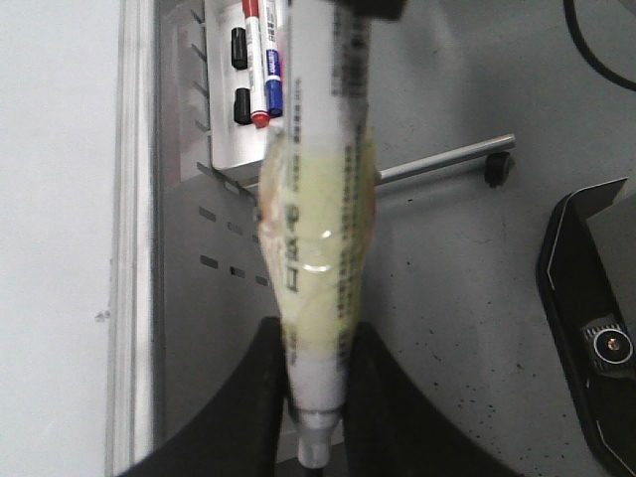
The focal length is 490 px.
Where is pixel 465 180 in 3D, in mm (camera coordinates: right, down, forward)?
(333, -87, 1112)

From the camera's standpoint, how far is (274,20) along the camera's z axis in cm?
47.0

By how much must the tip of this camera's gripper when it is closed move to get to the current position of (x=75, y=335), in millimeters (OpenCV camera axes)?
(-106, 18, 101)

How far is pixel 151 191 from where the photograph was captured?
252 millimetres

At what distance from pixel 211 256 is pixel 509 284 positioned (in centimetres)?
79.5

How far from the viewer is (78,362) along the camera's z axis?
0.213m

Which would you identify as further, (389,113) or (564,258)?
(389,113)

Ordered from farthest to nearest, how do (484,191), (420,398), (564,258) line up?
(484,191), (564,258), (420,398)

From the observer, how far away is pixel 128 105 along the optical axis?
0.267 meters

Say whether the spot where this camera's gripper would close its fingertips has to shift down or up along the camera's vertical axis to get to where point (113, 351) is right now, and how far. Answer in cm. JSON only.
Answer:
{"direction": "down", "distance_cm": 2.6}

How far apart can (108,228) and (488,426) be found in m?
0.917

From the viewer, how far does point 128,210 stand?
0.245 m

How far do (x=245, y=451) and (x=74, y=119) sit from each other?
0.776 ft

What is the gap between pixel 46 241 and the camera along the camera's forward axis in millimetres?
227

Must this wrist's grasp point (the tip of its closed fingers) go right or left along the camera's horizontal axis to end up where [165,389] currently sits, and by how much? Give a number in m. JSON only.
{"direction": "left", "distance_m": 0.070}

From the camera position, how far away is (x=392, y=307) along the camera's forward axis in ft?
3.569

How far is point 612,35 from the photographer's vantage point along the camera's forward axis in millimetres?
1061

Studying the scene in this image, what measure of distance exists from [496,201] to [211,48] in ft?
2.562

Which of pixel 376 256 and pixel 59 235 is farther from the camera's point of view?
pixel 376 256

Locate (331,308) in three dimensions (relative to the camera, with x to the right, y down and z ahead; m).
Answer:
(0.003, 0.018, 0.099)

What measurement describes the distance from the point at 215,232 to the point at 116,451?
0.213 m

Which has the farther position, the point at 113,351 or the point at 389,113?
the point at 389,113

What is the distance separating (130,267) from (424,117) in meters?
1.047

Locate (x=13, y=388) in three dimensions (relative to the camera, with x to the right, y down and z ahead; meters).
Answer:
(-0.124, 0.069, 0.202)

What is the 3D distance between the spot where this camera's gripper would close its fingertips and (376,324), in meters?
1.003

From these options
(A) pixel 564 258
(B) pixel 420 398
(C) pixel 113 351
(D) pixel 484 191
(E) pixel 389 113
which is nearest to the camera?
(B) pixel 420 398

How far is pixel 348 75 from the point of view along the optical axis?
8.4 centimetres
